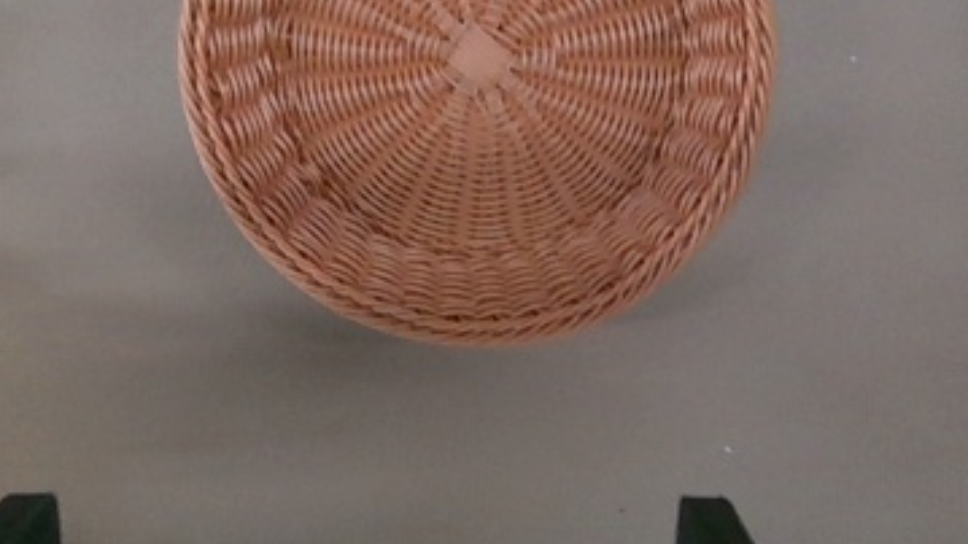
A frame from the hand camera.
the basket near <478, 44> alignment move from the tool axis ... 0.03 m to the right; 0.06 m up.
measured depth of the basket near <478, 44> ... 0.56 m.
